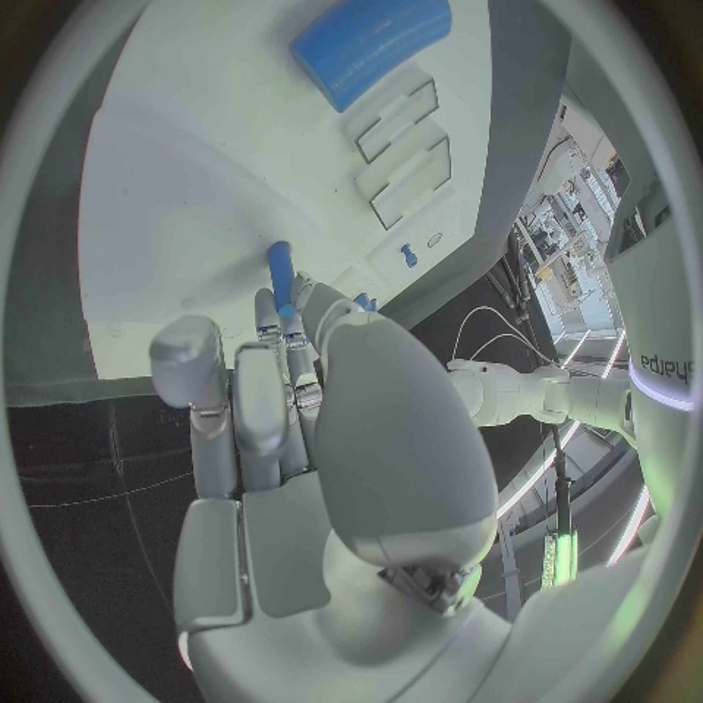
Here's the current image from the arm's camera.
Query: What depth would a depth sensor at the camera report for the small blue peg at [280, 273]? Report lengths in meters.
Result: approx. 0.121 meters
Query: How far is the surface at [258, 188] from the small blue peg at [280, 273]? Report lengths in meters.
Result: approx. 0.045 meters
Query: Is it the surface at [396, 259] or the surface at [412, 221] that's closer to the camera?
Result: the surface at [412, 221]
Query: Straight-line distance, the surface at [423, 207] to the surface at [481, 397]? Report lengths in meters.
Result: approx. 0.294 meters
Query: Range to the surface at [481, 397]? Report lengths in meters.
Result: approx. 0.316 meters
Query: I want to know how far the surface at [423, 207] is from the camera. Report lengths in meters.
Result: approx. 0.168 meters
